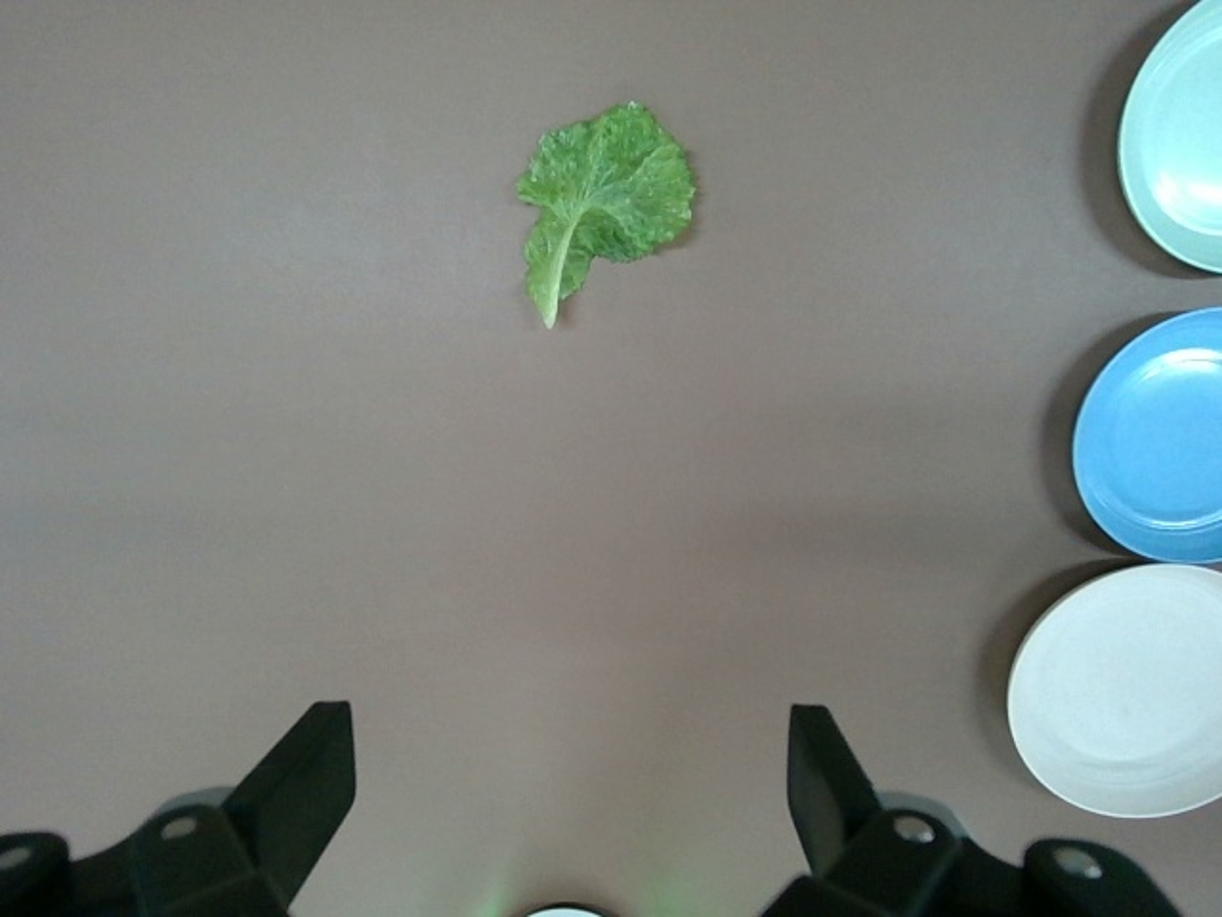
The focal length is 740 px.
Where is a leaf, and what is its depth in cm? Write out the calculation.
Location: (608, 180)
Endpoints: (525, 247), (674, 140)
Span in pixels = √((674 − 525)² + (247 − 140)²) = 183 px
Physical span ≈ 13.7 cm
Distance = focal length × physical span / span in pixels = 740 × 13.7 / 183 = 55.4 cm
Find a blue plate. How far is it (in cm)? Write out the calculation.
Location: (1148, 438)
Endpoints: (1147, 331), (1147, 556)
Span in pixels = 556 − 331 = 225 px
Physical span ≈ 17.8 cm
Distance = focal length × physical span / span in pixels = 740 × 17.8 / 225 = 58.5 cm
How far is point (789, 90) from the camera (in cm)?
54.5
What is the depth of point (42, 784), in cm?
69.3
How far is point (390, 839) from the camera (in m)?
0.69
